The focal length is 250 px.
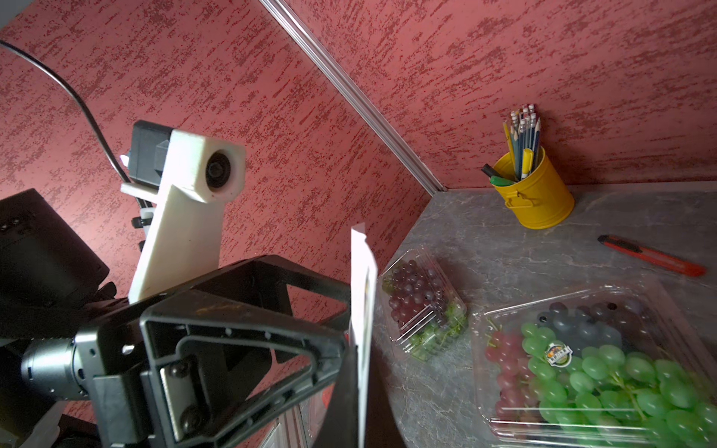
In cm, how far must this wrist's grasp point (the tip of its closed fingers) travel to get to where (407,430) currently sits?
44.3

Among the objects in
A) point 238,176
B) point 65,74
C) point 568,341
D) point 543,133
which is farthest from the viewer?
point 65,74

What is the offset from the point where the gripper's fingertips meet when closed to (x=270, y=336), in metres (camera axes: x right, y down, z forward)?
(-0.034, -0.008, 0.003)

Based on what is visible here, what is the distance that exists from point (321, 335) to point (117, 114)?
708 mm

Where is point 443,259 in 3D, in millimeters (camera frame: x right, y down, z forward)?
(215, 89, 607)

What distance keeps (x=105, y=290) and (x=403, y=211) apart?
73.2 centimetres

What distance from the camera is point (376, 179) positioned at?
0.771 metres

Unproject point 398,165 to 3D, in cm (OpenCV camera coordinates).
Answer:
(13.9, -15.9, 79.5)

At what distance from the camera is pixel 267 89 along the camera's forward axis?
64.0 centimetres

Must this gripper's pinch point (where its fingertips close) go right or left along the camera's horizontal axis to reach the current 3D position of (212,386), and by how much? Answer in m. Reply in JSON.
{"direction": "left", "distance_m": 0.059}

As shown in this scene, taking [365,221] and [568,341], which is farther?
[365,221]

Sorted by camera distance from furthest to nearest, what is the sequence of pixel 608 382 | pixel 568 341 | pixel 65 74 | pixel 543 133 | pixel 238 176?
1. pixel 65 74
2. pixel 543 133
3. pixel 568 341
4. pixel 608 382
5. pixel 238 176

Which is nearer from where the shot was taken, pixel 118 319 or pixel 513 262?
pixel 118 319

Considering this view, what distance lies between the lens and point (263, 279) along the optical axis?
0.167m

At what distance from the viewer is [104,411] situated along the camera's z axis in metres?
0.098

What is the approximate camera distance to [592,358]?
9.75 inches

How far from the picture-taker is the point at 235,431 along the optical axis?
101mm

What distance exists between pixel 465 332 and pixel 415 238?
320 millimetres

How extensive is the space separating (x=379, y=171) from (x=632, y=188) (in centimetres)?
53.1

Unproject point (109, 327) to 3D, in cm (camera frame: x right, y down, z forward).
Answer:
(-9.8, 4.0, 10.0)

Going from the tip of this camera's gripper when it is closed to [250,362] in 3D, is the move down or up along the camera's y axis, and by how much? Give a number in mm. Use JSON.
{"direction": "down", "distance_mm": 27}

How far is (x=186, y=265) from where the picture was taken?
5.56 inches

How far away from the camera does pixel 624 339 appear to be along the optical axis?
25.6cm

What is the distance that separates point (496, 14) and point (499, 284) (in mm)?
397

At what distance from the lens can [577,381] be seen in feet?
0.804

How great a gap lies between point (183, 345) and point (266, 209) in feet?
1.950

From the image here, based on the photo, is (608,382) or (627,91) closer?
(608,382)
